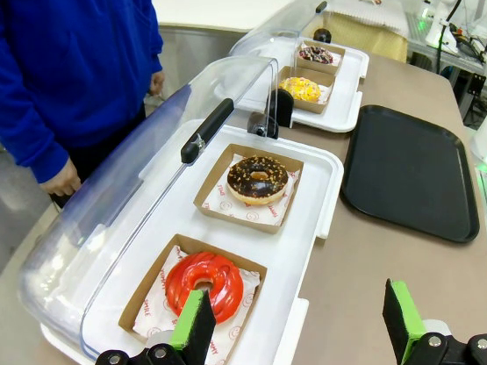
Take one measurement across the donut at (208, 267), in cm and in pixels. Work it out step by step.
True size: about 9.2 cm
Opposite edges: (166, 278), (242, 293)
Size in pixels = sqrt((242 - 166)^2 + (293 - 278)^2) = 77 px
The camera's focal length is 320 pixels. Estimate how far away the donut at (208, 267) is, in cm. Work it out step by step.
Distance = focal length * true size / size in pixels = 320 * 9.2 / 77 = 38.2 cm
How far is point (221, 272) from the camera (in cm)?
36.3
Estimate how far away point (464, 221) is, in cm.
50.5
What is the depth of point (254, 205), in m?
0.478
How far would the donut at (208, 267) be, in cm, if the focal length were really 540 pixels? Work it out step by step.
Distance = focal length * true size / size in pixels = 540 * 9.2 / 77 = 64.5 cm
